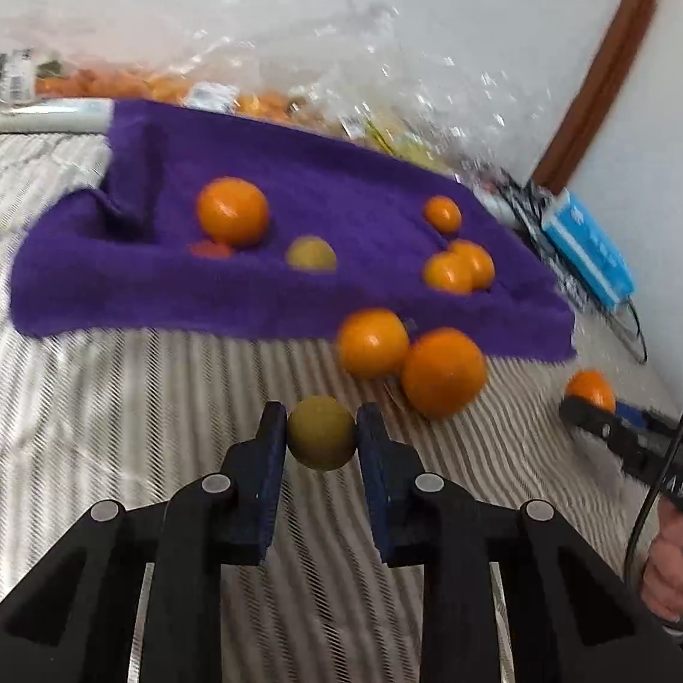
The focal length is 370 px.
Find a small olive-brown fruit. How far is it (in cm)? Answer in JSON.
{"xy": [321, 427], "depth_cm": 10.7}
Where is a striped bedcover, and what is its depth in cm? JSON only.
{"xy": [26, 443], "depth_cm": 9.9}
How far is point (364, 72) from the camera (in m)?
0.363
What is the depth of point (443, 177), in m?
0.357
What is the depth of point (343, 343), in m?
0.169
